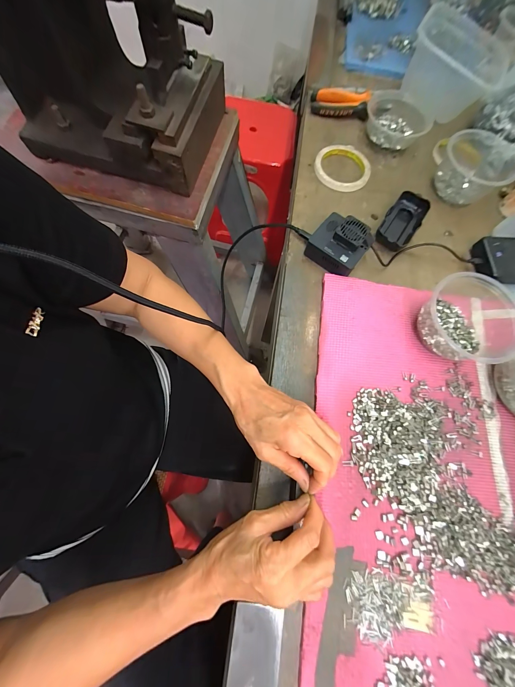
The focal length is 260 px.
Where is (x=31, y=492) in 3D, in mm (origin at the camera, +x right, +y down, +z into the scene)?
(-193, 127, 219)

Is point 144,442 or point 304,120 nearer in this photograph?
point 144,442

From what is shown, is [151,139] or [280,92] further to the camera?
[280,92]

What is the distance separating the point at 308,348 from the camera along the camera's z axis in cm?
35.7

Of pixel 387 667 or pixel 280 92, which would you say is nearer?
pixel 387 667

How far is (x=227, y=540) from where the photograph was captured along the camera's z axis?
0.240m

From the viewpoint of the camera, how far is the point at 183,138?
15.13 inches

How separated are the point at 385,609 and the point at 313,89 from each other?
2.628 feet

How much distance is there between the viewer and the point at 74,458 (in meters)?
0.262

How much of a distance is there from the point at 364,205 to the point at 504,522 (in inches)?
18.65

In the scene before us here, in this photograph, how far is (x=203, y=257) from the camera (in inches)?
21.50

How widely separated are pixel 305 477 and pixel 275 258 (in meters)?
0.988

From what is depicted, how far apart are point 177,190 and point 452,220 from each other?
1.556 feet

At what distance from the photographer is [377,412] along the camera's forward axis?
1.047 ft

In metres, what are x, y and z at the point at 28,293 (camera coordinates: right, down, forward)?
(-0.168, -0.037, 0.187)

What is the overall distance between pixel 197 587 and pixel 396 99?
0.767 meters

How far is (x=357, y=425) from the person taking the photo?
317 mm

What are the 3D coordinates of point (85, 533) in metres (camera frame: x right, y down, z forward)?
(-0.238, 0.261, 0.353)

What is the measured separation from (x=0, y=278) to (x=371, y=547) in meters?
0.411

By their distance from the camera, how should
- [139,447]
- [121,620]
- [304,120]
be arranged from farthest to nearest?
[304,120], [139,447], [121,620]

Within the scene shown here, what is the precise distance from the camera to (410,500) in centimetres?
28.9

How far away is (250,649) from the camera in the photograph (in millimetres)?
252

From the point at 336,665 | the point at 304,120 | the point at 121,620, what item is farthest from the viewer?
the point at 304,120
